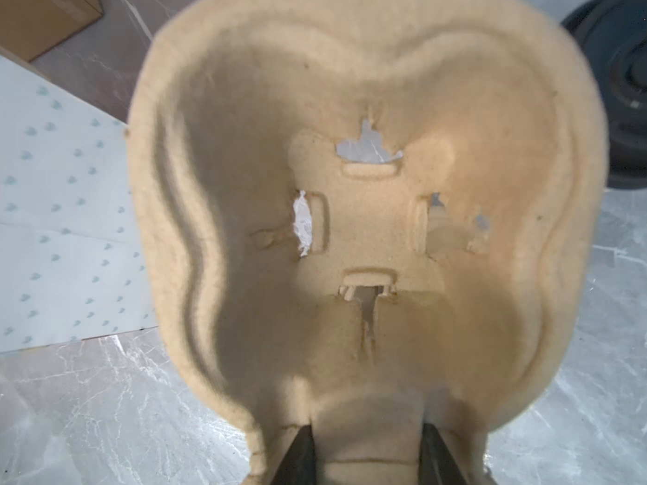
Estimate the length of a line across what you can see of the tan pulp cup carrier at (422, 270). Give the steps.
Physical size ≈ 10.4 cm
Edge pixels: (149, 270), (584, 270)
Size in pixels = 584 − 149 = 435 px
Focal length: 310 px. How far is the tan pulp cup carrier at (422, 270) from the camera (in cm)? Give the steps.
Depth = focal length × physical size ÷ size in pixels = 310 × 10.4 ÷ 435 = 7.4 cm
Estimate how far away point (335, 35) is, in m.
0.064
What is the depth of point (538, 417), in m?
0.245
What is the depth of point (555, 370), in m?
0.081
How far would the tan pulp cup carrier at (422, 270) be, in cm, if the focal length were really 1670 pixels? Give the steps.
Depth = focal length × physical size ÷ size in pixels = 1670 × 10.4 ÷ 435 = 39.9 cm
